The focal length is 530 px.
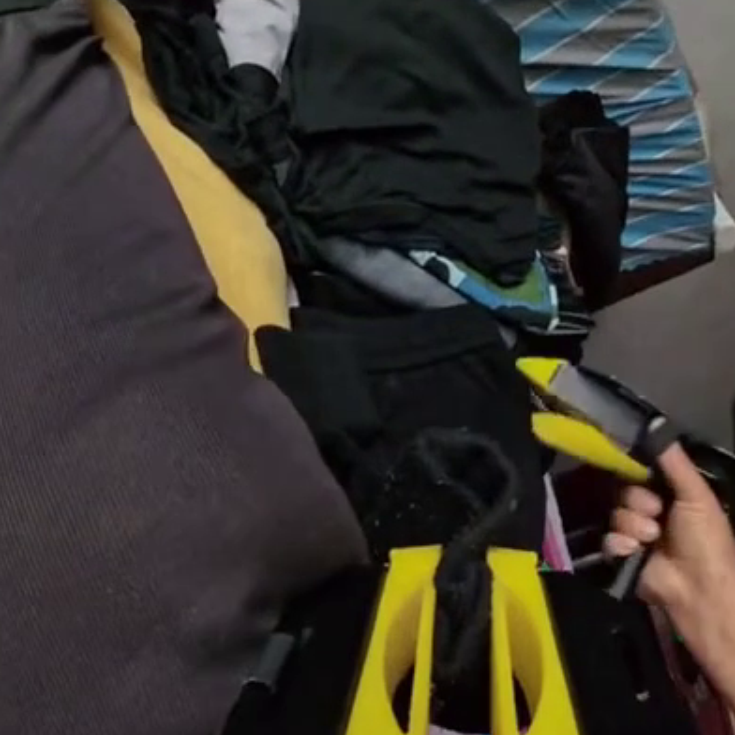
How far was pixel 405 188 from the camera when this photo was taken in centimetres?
59.2

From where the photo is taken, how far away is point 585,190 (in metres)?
0.925

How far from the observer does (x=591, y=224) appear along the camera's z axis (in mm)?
972

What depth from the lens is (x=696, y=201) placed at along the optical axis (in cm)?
112.0

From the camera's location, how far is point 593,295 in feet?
3.585

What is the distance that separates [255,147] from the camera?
0.514 m

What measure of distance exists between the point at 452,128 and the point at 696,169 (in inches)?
29.66

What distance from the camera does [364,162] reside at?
573 millimetres

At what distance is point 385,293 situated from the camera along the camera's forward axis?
610mm

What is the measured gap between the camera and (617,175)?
3.314ft

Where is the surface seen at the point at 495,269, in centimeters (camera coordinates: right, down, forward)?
(15.0, -12.4, 64.4)

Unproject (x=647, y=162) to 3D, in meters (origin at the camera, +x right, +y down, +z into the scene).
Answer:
(0.561, -0.480, 1.031)

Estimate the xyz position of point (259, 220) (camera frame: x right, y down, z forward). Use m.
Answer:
(-0.093, -0.130, 0.466)
